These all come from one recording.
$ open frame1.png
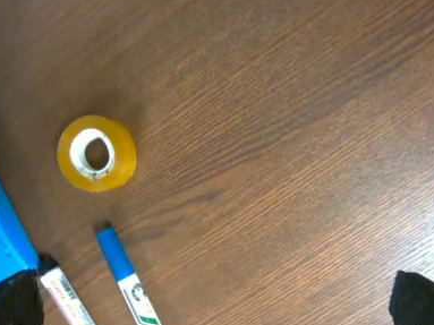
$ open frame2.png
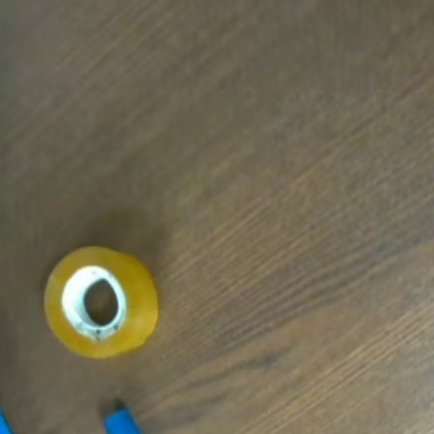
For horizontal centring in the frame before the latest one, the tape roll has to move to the right.
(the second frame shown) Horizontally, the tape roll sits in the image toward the left.
